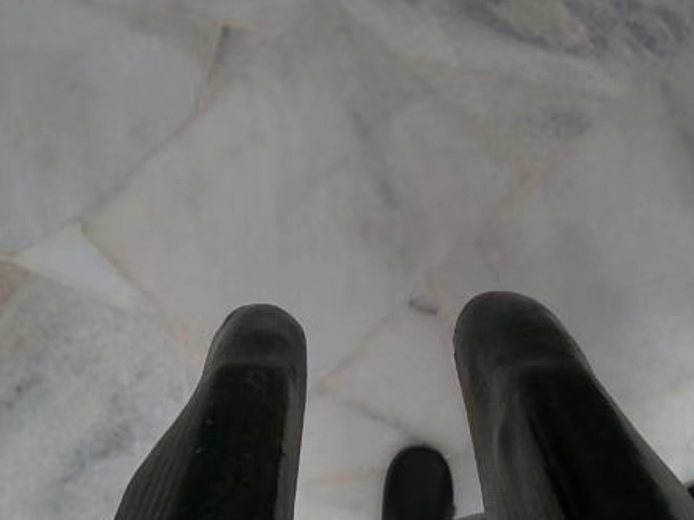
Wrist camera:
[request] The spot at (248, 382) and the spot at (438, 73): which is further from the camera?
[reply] The more distant is the spot at (438, 73).
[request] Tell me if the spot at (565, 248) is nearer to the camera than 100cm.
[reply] Yes.
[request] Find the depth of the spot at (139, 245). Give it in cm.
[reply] 68.5cm or so.
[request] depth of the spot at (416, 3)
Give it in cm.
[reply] The camera is 72.1cm from the spot at (416, 3).
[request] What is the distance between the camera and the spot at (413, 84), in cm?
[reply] That's 70.4cm.
